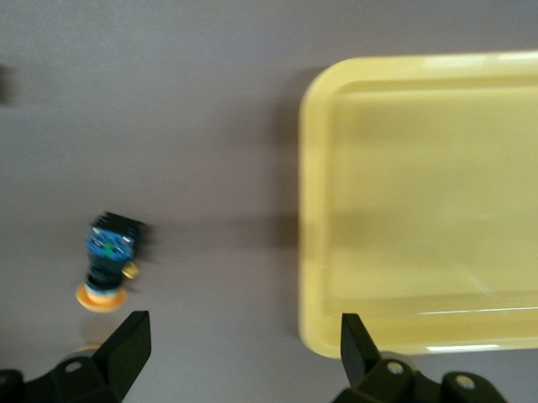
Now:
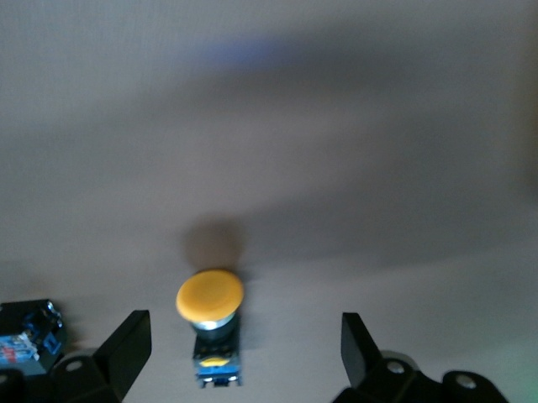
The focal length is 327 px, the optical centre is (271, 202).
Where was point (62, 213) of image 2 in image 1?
[14, 301]
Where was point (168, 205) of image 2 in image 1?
[79, 306]
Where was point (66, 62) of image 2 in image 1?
[36, 234]
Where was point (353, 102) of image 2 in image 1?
[184, 273]
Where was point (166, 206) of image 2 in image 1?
[78, 307]
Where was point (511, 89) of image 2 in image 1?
[267, 280]
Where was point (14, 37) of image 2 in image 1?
[13, 220]
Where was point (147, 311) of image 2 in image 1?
on the gripper
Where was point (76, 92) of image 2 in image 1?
[38, 246]
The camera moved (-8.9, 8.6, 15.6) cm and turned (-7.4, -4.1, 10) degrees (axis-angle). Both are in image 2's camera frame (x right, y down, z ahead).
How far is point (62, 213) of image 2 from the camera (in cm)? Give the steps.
Match in image 1: (14, 301)
Lens distortion: small
Corrected for the turn = (14, 301) rotated by (7.4, 4.1, -10) degrees = (74, 290)
Disparity in y = 290 - 213 = 77 px
Pixels from centre = 290 - 202 = 88 px
Depth = (focal length * move down - pixels from centre * move ahead) / disparity = (327 * 8.6 - 88 * 15.6) / 77 = (2812.2 - 1372.8) / 77 = 1439.4 / 77 = 18.7 cm
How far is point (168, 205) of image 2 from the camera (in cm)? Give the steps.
Match in image 1: (79, 306)
Lens distortion: small
Corrected for the turn = (79, 306) rotated by (7.4, 4.1, -10) degrees = (131, 286)
Disparity in y = 286 - 205 = 81 px
Pixels from centre = 286 - 202 = 84 px
Depth = (focal length * move down - pixels from centre * move ahead) / disparity = (327 * 8.6 - 84 * 15.6) / 81 = (2812.2 - 1310.4) / 81 = 1501.8 / 81 = 18.5 cm
